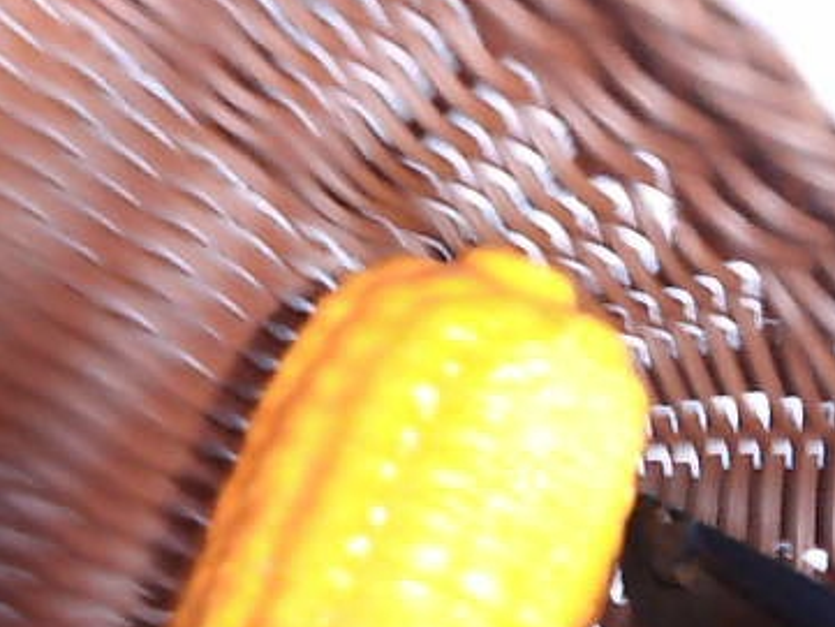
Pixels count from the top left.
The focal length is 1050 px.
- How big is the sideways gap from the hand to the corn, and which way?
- Right 1.1cm
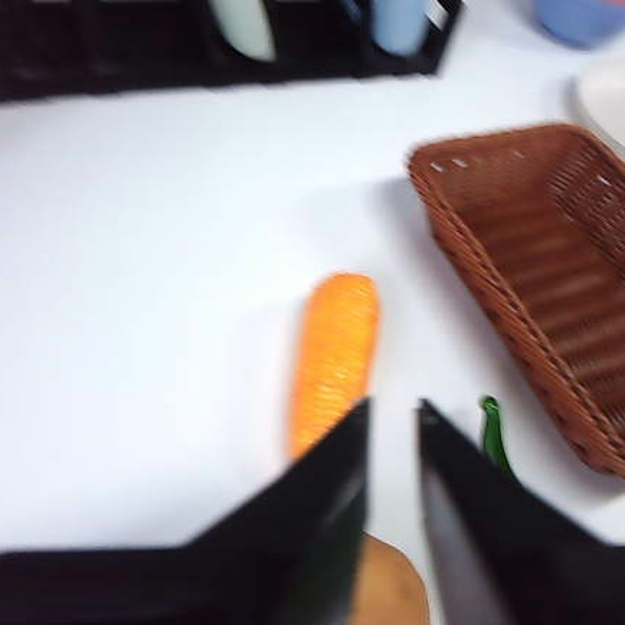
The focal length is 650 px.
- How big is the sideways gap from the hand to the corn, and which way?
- Left 3.5cm
